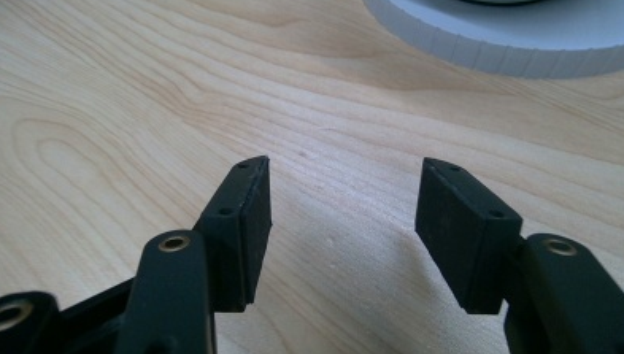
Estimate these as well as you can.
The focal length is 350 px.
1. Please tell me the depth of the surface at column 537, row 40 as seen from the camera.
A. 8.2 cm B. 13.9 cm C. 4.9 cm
B
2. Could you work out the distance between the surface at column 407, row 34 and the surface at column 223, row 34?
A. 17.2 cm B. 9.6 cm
B
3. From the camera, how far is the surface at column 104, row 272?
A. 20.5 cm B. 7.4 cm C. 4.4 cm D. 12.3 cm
D
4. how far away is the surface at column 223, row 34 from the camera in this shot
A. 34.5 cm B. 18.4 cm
B
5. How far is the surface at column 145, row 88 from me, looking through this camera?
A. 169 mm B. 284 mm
A
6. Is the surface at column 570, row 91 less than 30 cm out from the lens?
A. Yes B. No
A
